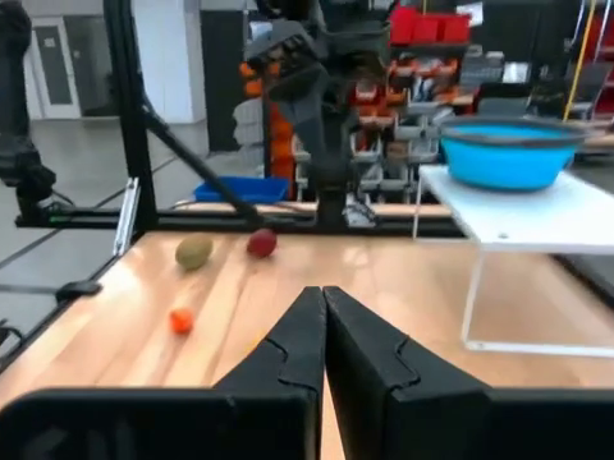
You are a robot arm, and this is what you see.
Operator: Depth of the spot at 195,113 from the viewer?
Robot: That's 515.4 centimeters.
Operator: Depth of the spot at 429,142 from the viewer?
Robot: That's 219.6 centimeters.
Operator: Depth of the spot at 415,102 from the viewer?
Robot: That's 220.1 centimeters.
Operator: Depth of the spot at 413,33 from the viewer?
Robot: That's 212.5 centimeters.
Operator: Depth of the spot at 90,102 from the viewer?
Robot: That's 502.9 centimeters.
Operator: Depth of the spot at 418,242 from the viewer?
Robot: That's 75.4 centimeters.
